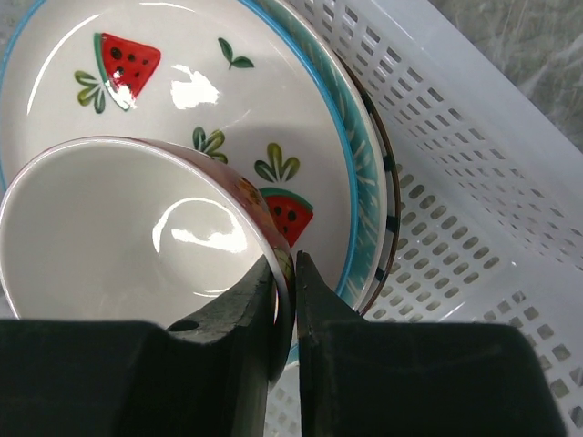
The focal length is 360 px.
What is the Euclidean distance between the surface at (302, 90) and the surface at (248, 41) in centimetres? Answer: 3 cm.
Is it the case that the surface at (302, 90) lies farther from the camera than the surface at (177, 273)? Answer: No.
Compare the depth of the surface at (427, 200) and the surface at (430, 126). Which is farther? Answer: The surface at (427, 200).
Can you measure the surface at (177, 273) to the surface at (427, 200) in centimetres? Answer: 15 cm.
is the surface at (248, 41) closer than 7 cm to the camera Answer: No.
